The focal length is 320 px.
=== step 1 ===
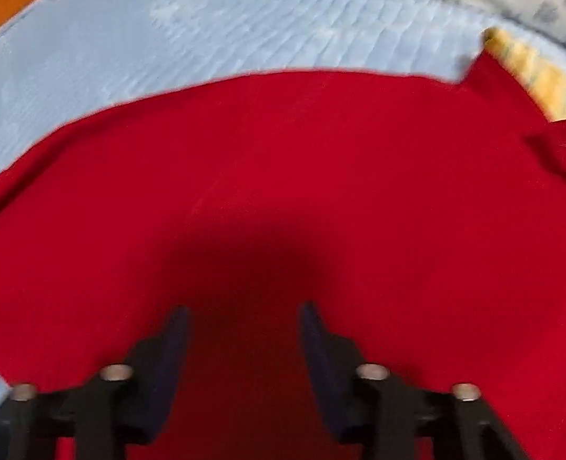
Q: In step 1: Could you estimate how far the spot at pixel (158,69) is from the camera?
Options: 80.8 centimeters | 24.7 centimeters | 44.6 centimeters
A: 24.7 centimeters
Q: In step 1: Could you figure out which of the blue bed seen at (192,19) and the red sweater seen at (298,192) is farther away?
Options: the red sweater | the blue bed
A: the blue bed
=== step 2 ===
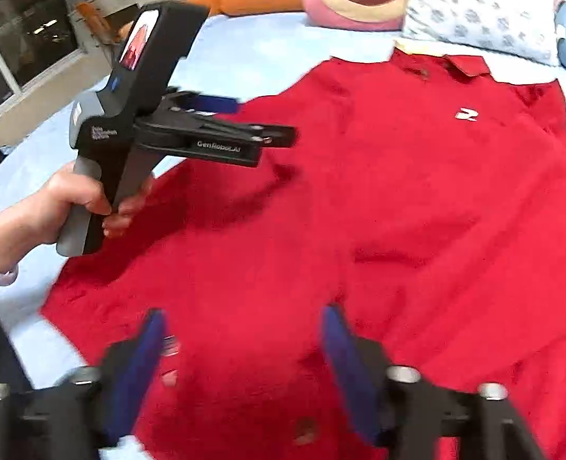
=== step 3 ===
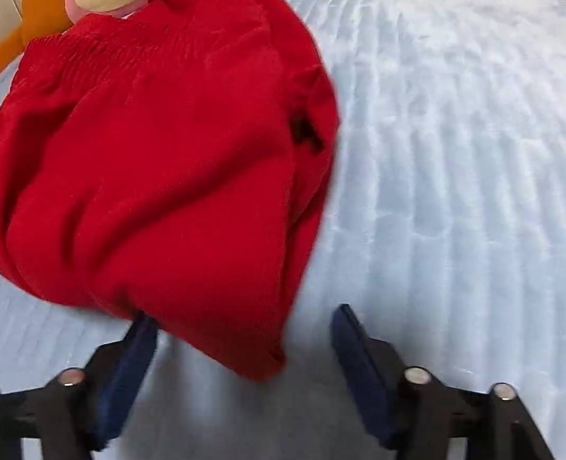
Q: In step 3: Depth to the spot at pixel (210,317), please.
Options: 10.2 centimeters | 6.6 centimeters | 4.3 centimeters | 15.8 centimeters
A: 10.2 centimeters
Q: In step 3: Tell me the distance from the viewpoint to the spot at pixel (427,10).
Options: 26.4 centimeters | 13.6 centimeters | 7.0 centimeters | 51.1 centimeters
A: 26.4 centimeters
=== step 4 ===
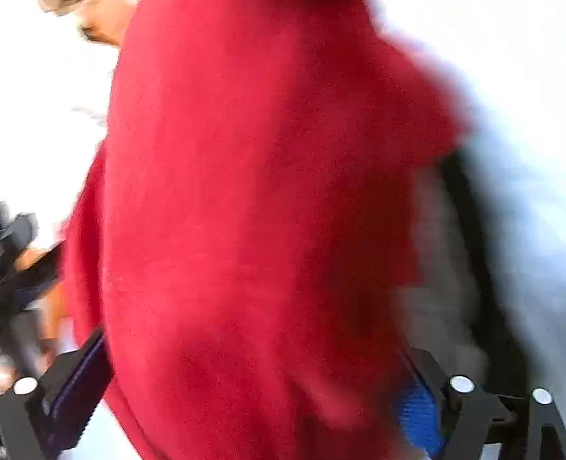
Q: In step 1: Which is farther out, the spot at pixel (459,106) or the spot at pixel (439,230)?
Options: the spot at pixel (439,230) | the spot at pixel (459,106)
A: the spot at pixel (459,106)
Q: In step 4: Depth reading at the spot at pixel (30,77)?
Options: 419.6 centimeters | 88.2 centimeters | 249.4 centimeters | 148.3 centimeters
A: 88.2 centimeters
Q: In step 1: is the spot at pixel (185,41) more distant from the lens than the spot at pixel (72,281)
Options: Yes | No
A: Yes
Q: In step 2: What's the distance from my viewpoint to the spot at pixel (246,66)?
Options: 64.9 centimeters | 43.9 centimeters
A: 64.9 centimeters
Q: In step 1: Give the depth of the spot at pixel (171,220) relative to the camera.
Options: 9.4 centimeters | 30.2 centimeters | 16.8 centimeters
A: 16.8 centimeters
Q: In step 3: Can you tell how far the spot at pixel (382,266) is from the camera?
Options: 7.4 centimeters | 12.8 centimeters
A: 12.8 centimeters
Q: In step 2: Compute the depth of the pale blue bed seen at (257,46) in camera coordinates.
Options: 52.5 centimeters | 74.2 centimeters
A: 74.2 centimeters
